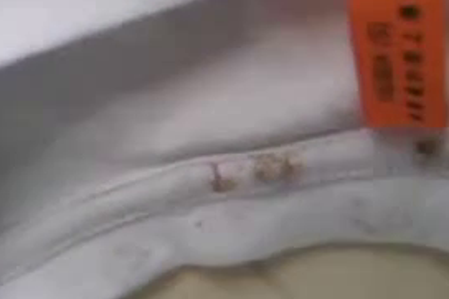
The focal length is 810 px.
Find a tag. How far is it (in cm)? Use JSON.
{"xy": [397, 7], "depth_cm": 12.0}
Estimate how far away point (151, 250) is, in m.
0.172
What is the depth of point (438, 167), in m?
0.151
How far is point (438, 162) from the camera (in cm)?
15.1
